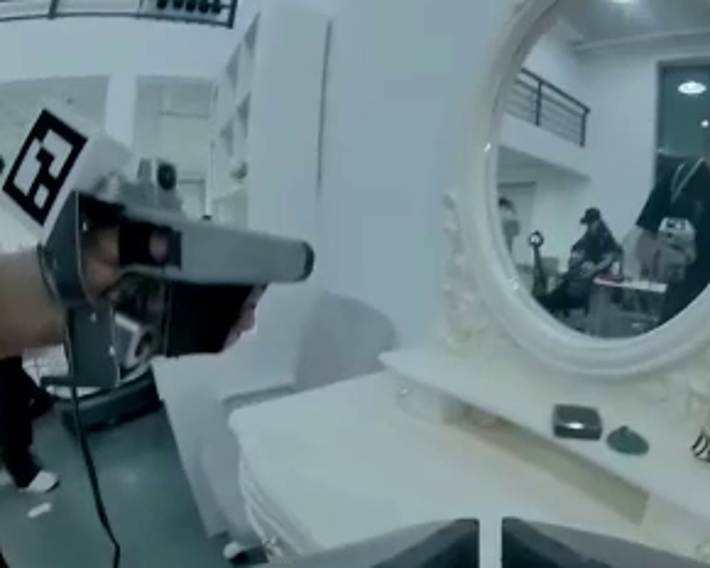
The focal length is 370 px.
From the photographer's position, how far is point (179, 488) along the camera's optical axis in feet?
5.294

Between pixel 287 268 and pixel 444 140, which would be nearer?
pixel 287 268

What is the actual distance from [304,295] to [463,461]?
986 mm

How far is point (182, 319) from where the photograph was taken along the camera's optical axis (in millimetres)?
256

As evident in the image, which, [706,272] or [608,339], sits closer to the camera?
[706,272]

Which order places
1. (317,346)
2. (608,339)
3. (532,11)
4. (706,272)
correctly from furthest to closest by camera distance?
(317,346), (532,11), (608,339), (706,272)

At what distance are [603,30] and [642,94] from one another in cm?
12.8

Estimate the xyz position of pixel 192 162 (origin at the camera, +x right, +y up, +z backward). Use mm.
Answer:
(-2060, 1502, -4765)

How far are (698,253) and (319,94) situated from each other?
1.308 meters

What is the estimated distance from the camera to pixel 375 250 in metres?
1.054

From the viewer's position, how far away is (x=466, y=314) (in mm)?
682

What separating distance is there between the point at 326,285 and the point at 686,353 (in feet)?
3.853

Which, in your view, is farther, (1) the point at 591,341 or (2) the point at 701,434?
(1) the point at 591,341

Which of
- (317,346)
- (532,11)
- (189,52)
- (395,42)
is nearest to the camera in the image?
(532,11)

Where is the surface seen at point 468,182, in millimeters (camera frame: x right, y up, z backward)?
(202, 195, -668)

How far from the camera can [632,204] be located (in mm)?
423

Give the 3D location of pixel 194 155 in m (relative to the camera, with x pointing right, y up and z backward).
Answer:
(-2.025, 1.584, -4.739)

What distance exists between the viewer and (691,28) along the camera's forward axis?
31.2cm

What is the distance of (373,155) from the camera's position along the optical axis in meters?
1.038

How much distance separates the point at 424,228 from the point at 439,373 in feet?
1.146

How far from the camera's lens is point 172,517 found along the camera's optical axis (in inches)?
56.01

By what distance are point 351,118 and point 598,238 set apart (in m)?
0.887

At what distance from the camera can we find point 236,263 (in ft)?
0.689
